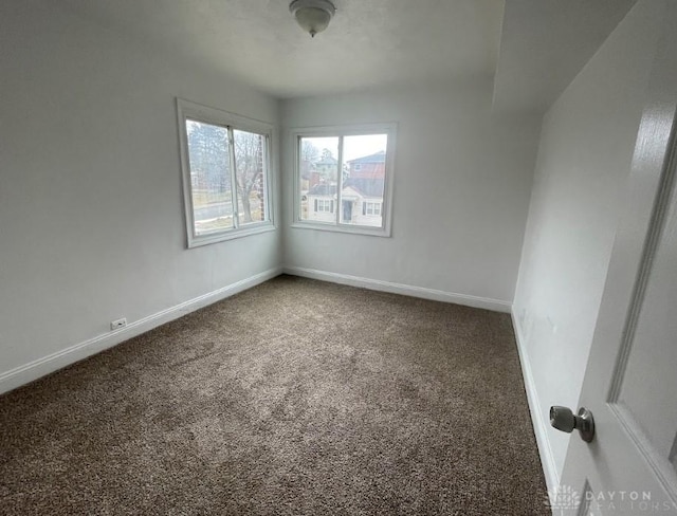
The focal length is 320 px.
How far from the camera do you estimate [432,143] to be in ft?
11.7

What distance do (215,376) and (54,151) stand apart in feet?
6.19

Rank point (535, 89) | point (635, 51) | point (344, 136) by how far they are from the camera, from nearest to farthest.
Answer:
point (635, 51)
point (535, 89)
point (344, 136)

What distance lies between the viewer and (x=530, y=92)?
246cm

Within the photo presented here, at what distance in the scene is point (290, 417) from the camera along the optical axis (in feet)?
6.35

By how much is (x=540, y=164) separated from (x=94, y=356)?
13.7 ft

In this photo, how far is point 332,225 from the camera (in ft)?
14.3

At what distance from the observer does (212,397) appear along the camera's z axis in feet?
6.88

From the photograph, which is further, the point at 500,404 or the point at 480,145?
the point at 480,145

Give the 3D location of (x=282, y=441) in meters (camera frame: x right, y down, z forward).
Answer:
(-0.31, 1.01, 1.75)

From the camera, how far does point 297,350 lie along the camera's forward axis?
8.86ft

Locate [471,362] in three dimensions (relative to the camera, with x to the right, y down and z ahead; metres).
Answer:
(1.08, 0.85, 2.58)

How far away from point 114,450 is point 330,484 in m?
1.14

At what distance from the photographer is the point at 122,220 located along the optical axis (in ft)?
8.59

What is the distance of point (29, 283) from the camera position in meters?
2.12

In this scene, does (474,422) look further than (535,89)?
No

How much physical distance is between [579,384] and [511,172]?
8.24 feet

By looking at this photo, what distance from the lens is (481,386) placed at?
2.28 meters

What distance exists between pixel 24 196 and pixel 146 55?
1470 mm

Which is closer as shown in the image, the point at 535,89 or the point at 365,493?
the point at 365,493

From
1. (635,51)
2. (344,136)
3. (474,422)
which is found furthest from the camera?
(344,136)

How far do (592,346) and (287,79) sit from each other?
11.8ft

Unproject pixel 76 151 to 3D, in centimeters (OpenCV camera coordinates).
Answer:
(-186, -75, 226)
